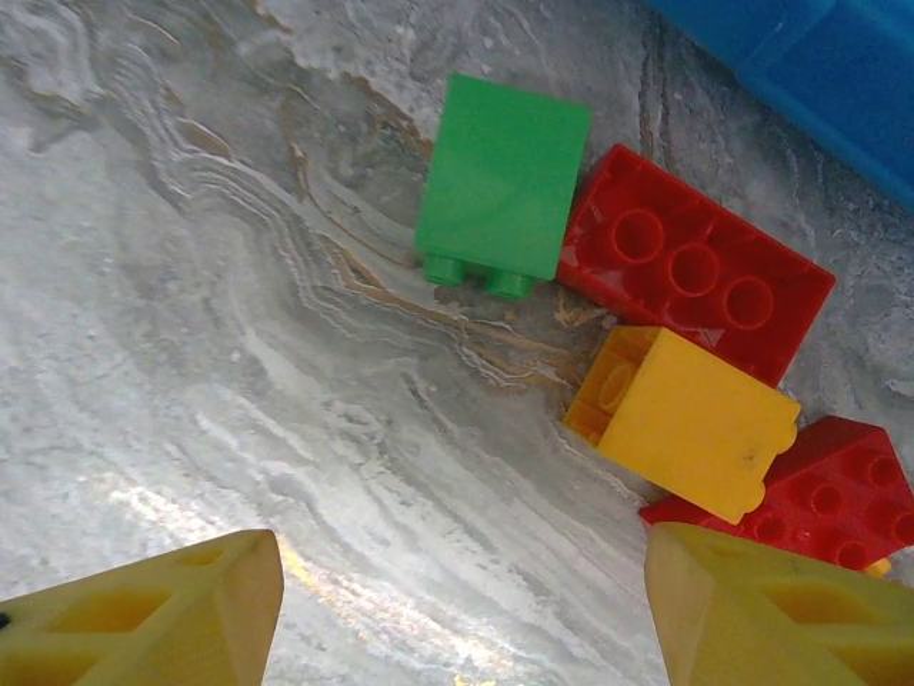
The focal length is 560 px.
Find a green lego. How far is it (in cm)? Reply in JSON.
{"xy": [503, 177], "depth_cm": 12.0}
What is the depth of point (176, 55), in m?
0.144
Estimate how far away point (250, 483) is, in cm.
15.0
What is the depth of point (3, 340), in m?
0.144
